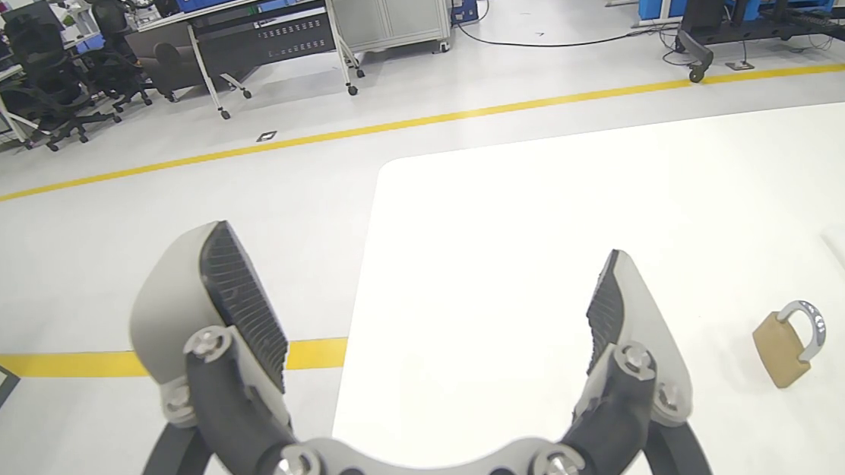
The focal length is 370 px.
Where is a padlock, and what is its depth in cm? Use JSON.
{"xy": [786, 359], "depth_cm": 23.9}
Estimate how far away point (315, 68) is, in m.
3.164
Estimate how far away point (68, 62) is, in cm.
288.7
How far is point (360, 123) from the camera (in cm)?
224.5
